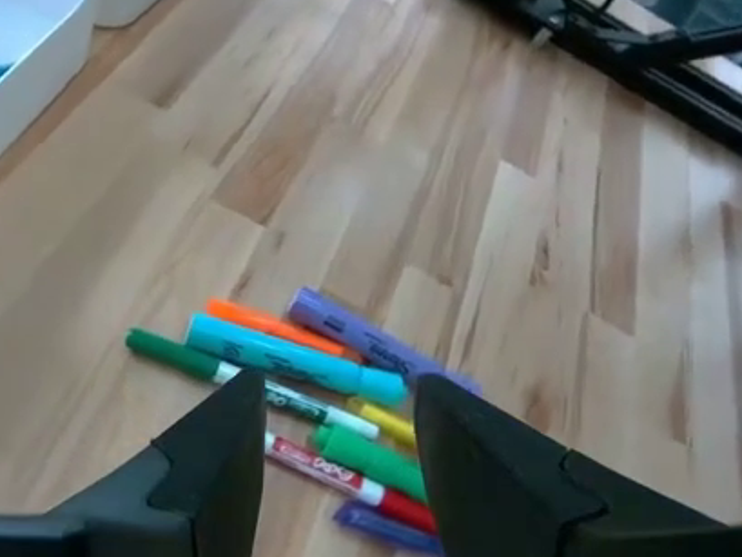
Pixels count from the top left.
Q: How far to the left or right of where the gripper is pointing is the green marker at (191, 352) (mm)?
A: left by 64 millimeters
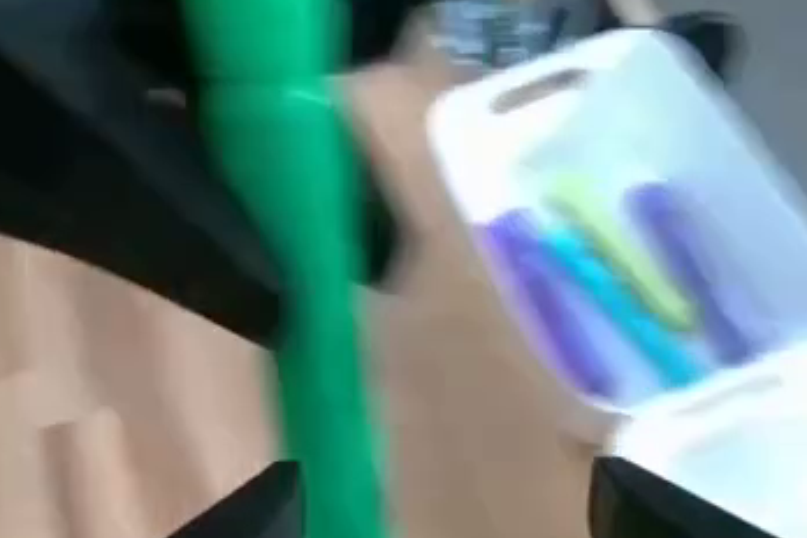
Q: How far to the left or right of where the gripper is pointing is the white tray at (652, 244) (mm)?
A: right by 143 millimeters
